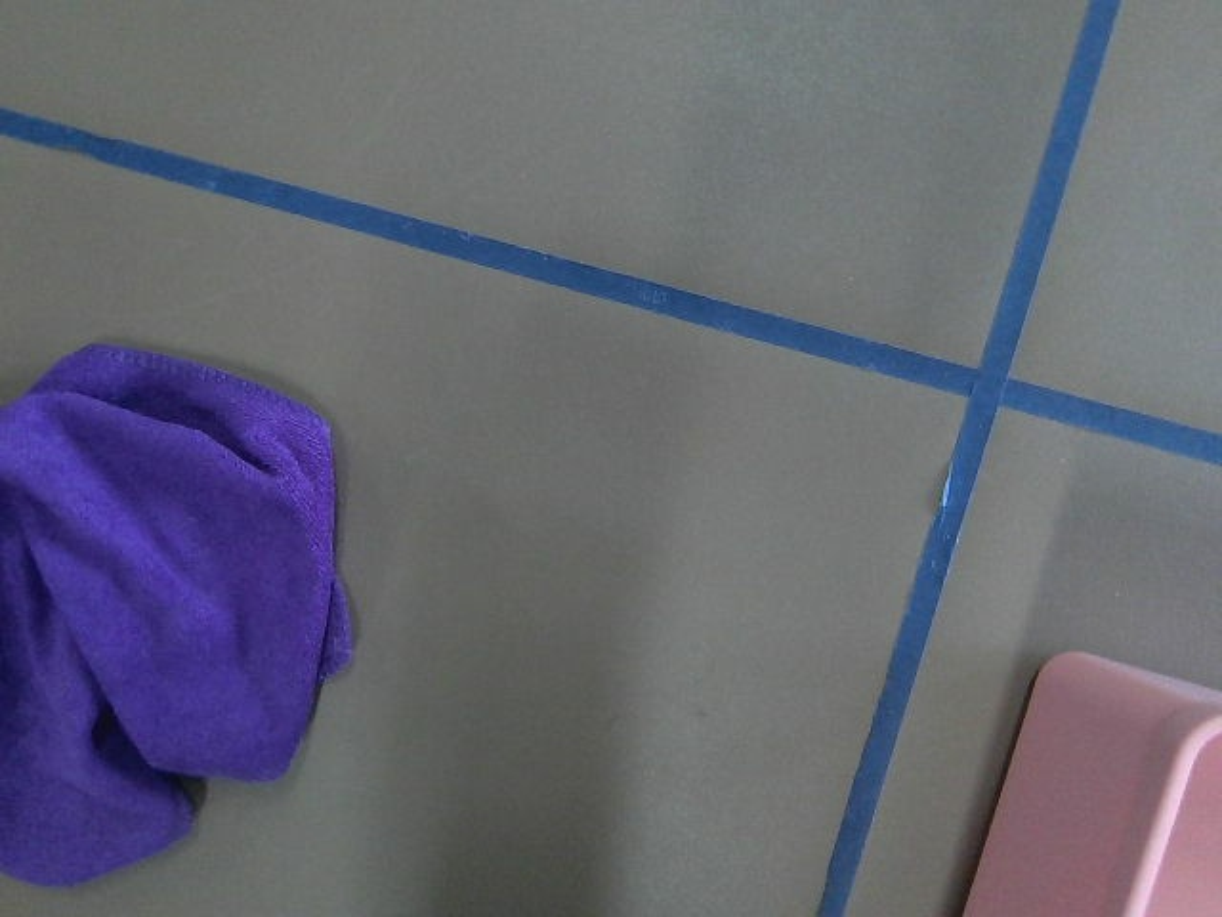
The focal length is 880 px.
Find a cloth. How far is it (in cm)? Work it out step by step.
Pixel: (155, 595)
Endpoints: (176, 360), (176, 839)
Size in the image = 839 - 360 = 479 px
Physical size ~ 17.6 cm
Depth = focal length * physical size / size in the image = 880 * 17.6 / 479 = 32.3 cm
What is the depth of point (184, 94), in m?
0.324
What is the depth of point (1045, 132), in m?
0.301
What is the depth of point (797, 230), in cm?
30.8
